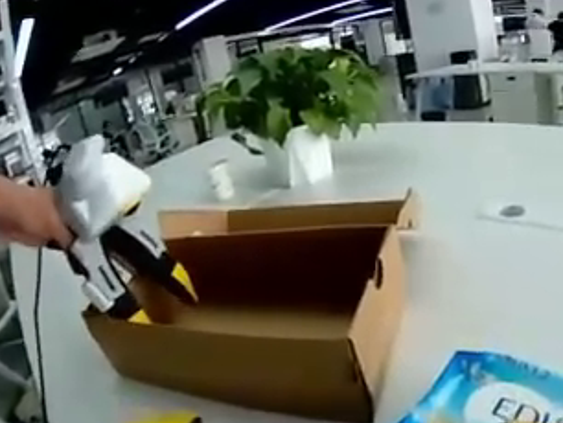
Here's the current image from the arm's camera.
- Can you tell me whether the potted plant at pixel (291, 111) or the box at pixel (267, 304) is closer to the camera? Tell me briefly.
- The box is closest.
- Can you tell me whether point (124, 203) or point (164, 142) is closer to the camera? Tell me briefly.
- Point (124, 203) is closest.
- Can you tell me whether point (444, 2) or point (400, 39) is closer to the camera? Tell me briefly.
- Point (444, 2) is closest.
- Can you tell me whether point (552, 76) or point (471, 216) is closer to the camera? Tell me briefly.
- Point (471, 216) is closest.
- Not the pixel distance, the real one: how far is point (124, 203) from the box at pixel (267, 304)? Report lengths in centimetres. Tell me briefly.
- I'd say 20.6 cm.
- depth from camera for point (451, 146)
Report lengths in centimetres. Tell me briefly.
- 84.7 cm, roughly.
